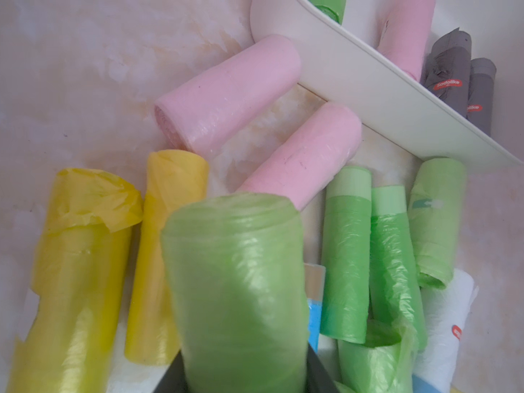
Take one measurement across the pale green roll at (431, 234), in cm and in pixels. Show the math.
Physical size ≈ 13.6 cm
Opposite edges: (424, 287), (443, 158)
Size in pixels = √((443 − 424)² + (287 − 158)²) = 130 px
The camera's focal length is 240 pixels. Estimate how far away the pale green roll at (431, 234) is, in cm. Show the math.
Depth = focal length × physical size / size in pixels = 240 × 13.6 / 130 = 25.1 cm
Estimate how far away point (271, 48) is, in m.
0.201
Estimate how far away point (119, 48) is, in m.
0.204
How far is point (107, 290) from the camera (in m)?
0.144
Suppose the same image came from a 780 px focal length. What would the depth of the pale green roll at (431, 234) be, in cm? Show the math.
Depth = focal length × physical size / size in pixels = 780 × 13.6 / 130 = 81.6 cm
